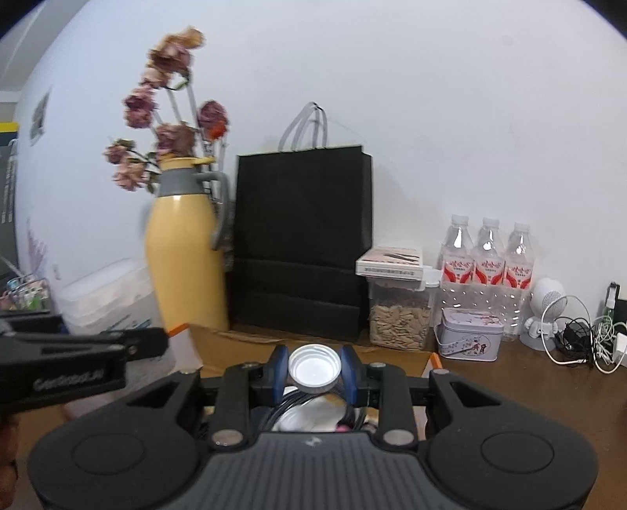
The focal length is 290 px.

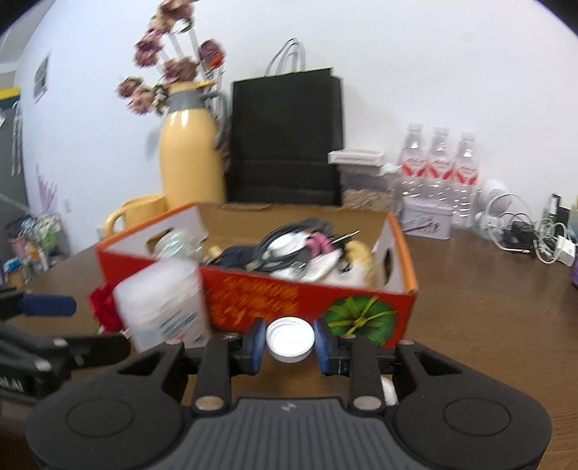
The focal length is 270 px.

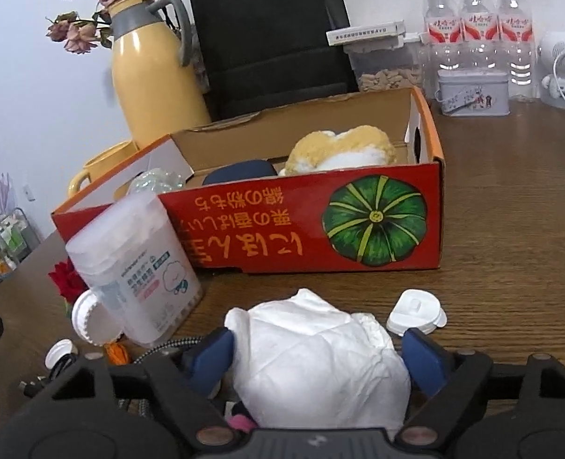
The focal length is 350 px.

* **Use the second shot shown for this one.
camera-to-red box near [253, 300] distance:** 21.4 centimeters.
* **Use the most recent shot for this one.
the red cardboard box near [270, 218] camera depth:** 20.9 centimeters.
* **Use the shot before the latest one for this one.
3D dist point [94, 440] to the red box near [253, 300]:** 18.0 centimeters.
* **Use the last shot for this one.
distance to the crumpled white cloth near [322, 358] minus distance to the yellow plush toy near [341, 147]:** -15.0 centimeters.
